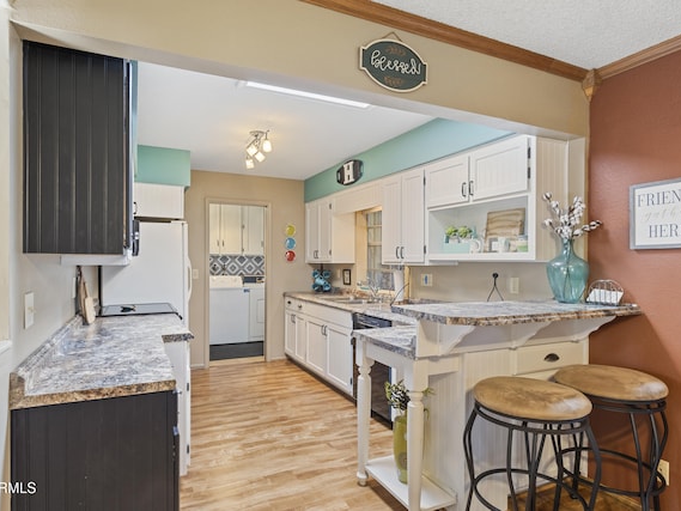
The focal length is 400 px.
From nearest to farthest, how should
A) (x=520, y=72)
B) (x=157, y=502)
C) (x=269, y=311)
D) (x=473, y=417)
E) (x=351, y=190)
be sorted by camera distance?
(x=157, y=502)
(x=473, y=417)
(x=520, y=72)
(x=351, y=190)
(x=269, y=311)

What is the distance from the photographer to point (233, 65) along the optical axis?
149 centimetres

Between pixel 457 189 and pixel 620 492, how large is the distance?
1.95 meters

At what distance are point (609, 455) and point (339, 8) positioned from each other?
8.71ft

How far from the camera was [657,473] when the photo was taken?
1809mm

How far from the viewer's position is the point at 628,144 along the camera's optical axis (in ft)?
7.20

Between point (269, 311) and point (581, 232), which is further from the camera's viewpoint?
point (269, 311)

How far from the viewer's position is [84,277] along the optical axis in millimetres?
2752

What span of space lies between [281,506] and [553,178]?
7.83 ft

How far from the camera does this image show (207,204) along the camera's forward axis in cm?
484

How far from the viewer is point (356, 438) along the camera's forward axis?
2951mm

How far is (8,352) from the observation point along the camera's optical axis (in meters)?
1.18

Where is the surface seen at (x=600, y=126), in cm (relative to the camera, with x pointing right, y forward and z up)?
(148, 234, 74)

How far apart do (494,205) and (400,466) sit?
1858 millimetres

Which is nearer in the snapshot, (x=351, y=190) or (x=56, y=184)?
(x=56, y=184)

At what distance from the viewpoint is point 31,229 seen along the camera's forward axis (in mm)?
1358

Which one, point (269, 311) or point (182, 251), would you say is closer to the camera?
point (182, 251)

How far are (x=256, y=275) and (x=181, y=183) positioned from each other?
3128mm

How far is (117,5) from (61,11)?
0.17 metres

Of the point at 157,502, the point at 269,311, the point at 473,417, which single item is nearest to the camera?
the point at 157,502

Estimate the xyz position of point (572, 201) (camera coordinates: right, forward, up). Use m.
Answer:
(1.37, 2.41, 0.32)

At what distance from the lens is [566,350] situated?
2325 millimetres

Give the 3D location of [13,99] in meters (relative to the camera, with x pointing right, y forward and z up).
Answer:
(-1.02, 1.25, 0.49)
